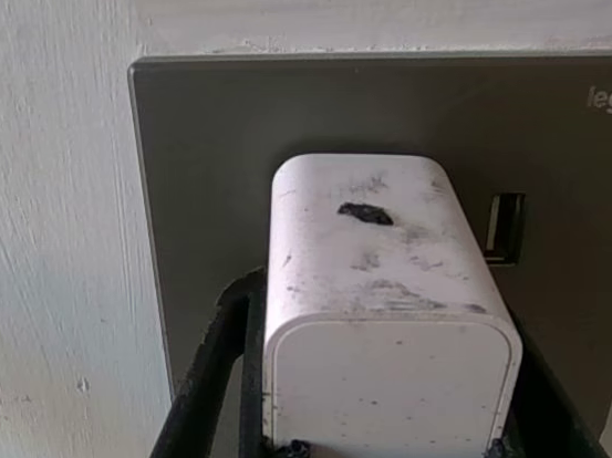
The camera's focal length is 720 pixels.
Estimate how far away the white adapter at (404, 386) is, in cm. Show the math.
True size ≈ 3.2 cm
Edge pixels: (263, 386), (512, 386)
Size in the image = 512 − 263 = 249 px
Depth = focal length × true size ÷ size in the image = 720 × 3.2 ÷ 249 = 9.3 cm
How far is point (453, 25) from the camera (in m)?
0.124
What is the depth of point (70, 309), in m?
0.149
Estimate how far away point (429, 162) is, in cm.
12.5
